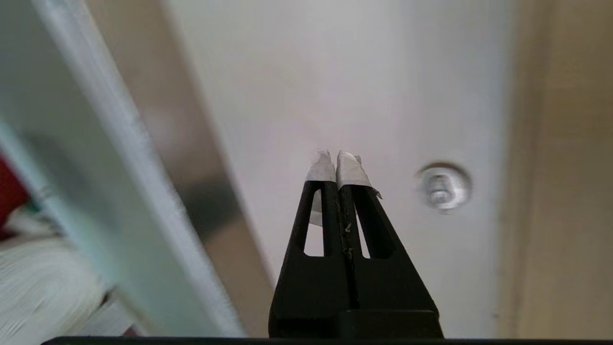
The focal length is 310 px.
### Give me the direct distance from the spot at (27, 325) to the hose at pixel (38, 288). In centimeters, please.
6.4cm

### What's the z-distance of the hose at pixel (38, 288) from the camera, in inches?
22.2in

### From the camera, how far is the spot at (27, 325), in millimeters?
551mm

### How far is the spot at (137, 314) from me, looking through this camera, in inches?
26.7in

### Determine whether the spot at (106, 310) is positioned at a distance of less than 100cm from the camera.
yes

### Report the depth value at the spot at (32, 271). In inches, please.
21.9in

